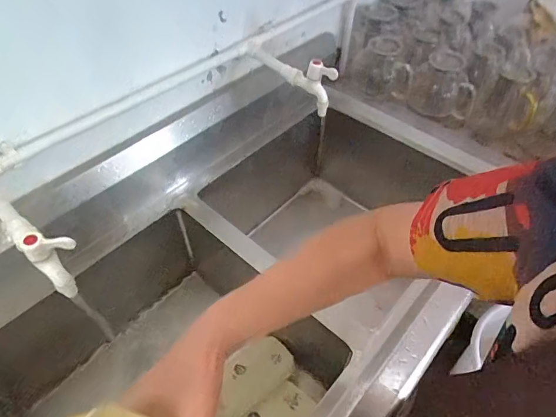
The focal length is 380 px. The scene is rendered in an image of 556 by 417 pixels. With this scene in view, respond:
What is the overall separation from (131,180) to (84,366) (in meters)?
0.38

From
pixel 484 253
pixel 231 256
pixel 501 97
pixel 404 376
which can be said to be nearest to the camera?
pixel 484 253

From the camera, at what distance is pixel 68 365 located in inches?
28.88

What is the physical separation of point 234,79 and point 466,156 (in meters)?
0.57

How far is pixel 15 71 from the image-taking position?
1200mm

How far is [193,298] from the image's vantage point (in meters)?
0.84

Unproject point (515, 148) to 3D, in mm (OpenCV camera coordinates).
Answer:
(511, -129, 830)

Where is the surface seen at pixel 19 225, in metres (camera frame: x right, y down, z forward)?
(-0.334, 0.022, 0.498)

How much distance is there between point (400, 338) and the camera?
60.0cm

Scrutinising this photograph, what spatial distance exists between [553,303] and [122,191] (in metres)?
0.71

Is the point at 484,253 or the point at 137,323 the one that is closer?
the point at 484,253

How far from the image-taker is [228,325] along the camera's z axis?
1.107 feet

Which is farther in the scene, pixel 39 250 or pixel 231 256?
pixel 231 256

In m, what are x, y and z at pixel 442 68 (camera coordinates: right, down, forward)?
(0.388, -0.330, 0.905)

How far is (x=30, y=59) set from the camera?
1.18m

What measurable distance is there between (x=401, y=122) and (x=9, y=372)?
3.170 ft

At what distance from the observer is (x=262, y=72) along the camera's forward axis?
862mm

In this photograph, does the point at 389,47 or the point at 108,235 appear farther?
the point at 389,47

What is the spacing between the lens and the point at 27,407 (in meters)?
0.69

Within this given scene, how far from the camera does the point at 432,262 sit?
305mm

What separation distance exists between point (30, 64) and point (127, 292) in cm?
86.2

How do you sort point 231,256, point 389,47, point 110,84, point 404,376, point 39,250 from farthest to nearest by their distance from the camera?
point 110,84 → point 389,47 → point 231,256 → point 404,376 → point 39,250

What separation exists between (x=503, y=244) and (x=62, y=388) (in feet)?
2.62
